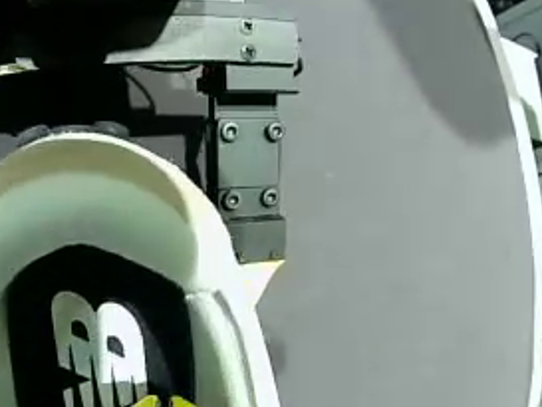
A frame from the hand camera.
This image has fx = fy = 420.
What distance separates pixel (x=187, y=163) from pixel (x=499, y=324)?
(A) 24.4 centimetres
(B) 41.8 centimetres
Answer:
(A) 24.4 centimetres
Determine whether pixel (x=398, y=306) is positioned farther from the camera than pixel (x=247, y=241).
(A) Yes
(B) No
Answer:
(A) Yes
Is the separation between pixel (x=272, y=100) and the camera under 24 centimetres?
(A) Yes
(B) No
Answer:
(A) Yes
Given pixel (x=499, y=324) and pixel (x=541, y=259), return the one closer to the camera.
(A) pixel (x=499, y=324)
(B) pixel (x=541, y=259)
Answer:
(A) pixel (x=499, y=324)
